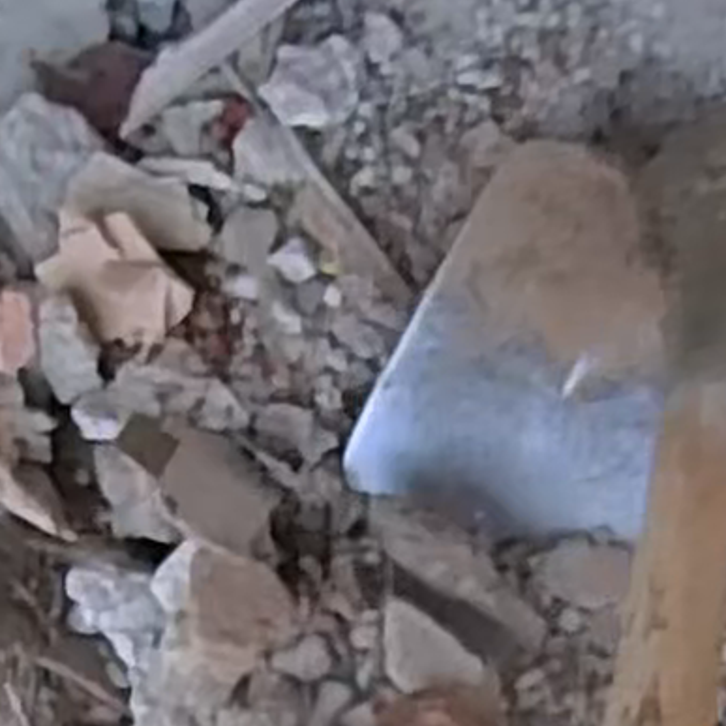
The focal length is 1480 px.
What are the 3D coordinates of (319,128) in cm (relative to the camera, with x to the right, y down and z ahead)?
(-2.2, -11.3, 73.7)

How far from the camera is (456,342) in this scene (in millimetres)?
726

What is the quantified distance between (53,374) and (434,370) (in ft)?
0.652

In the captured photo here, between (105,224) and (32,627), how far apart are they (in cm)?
20.8

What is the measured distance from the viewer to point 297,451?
0.748 m

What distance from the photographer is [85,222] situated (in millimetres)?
740

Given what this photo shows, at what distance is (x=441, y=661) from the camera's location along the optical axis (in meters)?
0.682

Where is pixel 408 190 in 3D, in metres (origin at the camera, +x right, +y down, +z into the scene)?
(0.022, -0.085, 0.755)

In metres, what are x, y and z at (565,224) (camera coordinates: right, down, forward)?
(0.091, -0.062, 0.686)

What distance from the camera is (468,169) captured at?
0.753 metres

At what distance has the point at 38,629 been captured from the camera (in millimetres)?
741

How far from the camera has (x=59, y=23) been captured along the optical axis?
2.498 feet

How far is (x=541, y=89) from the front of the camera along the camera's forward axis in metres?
0.751

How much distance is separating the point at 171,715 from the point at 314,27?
36.1 cm

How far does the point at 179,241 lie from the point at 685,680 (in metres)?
0.411

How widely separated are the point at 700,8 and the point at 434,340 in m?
0.202

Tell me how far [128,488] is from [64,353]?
0.253 feet

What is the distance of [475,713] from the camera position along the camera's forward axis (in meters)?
0.655
